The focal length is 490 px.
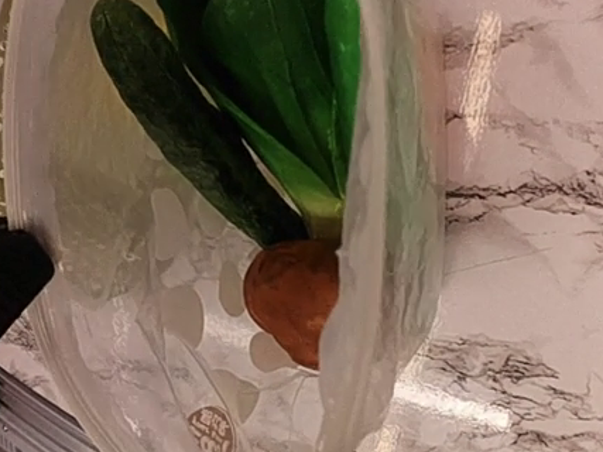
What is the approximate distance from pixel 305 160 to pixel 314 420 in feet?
0.831

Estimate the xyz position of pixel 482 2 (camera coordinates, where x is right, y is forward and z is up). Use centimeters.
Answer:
(11.6, 27.5, 14.3)

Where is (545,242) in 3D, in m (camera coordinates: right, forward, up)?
(0.152, 0.278, -0.010)

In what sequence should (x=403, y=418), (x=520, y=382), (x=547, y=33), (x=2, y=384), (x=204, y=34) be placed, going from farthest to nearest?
(x=2, y=384) > (x=403, y=418) > (x=520, y=382) > (x=547, y=33) > (x=204, y=34)

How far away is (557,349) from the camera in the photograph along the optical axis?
0.922 ft

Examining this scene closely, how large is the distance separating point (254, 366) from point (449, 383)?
0.464ft

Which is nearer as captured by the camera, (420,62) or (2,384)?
(420,62)

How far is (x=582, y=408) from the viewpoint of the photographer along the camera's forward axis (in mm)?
277

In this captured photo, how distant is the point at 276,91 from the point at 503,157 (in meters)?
0.195

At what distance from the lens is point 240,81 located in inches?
5.48

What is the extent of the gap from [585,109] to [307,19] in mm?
215

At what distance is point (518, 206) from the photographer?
11.14 inches

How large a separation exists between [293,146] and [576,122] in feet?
0.694

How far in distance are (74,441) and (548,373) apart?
0.472 meters

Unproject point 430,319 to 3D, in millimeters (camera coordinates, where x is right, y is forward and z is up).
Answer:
(85, 311, -62)

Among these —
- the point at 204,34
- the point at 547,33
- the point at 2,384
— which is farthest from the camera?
the point at 2,384

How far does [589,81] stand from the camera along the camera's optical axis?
10.10 inches

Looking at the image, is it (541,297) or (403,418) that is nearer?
(541,297)

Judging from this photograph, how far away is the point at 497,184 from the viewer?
0.939 ft

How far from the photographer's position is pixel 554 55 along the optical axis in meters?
0.263

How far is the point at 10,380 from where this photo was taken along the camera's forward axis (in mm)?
497

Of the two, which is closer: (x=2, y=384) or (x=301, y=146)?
(x=301, y=146)

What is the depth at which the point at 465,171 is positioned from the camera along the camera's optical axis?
11.53 inches
